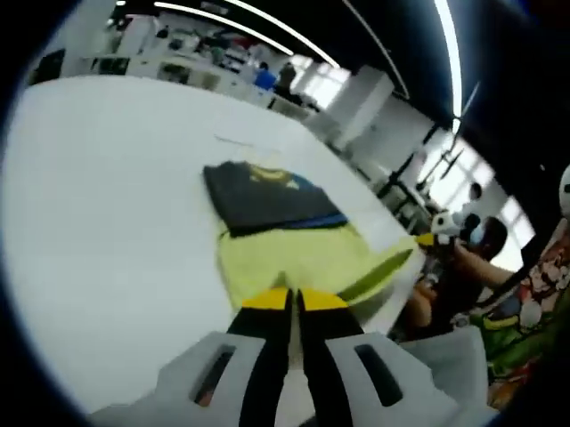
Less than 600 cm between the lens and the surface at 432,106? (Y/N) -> Y.
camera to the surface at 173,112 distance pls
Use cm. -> 43.7 cm.
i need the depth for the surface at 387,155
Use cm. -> 412.0 cm.
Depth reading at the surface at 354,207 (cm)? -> 59.6 cm.
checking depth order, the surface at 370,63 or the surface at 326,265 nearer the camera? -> The surface at 326,265.
